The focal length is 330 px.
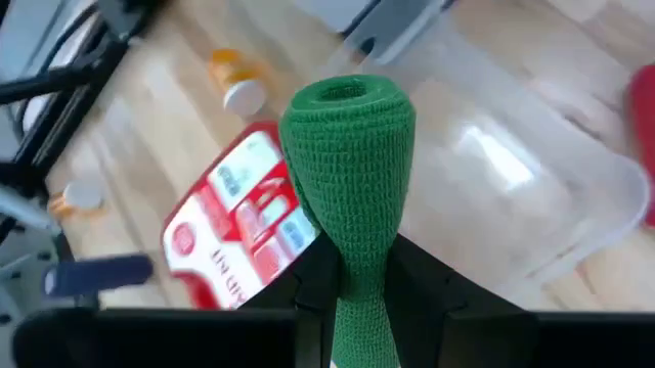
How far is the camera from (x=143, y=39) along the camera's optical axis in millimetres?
478

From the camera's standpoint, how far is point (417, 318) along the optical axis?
0.072 metres

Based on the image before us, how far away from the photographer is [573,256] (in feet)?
0.761

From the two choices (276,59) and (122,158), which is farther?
(122,158)

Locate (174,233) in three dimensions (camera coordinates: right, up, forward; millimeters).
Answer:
(-137, -43, 295)

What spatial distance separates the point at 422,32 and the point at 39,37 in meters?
0.719

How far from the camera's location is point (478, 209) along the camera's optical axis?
0.262 m

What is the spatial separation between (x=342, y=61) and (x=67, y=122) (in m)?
0.480

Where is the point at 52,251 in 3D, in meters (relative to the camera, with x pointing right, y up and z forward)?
(-0.453, -0.109, 0.541)

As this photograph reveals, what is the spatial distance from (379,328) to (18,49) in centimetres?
89.5

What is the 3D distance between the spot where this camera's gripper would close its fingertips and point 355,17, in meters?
0.173

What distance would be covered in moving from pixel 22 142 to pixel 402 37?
670 mm

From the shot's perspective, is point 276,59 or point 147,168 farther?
point 147,168

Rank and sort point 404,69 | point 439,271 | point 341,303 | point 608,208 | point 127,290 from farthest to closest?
point 127,290
point 404,69
point 608,208
point 341,303
point 439,271

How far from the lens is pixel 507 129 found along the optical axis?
0.845 feet

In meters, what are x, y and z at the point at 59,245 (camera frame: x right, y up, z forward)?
(-0.436, -0.098, 0.534)

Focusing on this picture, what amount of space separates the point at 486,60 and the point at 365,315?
0.824 ft

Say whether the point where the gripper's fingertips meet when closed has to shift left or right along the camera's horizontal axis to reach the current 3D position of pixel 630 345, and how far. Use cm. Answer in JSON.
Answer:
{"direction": "right", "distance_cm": 2.2}

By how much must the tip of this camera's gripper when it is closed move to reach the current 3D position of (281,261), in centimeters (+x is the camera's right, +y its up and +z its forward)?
(-4.4, -3.6, 13.1)

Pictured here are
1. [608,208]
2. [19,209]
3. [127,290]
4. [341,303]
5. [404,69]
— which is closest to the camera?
[341,303]

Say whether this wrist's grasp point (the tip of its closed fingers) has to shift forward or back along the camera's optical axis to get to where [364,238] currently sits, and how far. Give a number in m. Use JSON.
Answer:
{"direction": "back", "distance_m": 0.023}

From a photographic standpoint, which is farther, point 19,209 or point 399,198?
point 19,209

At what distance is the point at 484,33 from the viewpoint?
0.886ft

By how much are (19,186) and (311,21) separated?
1.825ft

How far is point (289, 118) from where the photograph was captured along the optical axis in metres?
0.080

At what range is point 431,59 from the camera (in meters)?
0.288

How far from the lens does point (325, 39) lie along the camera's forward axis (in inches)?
13.31
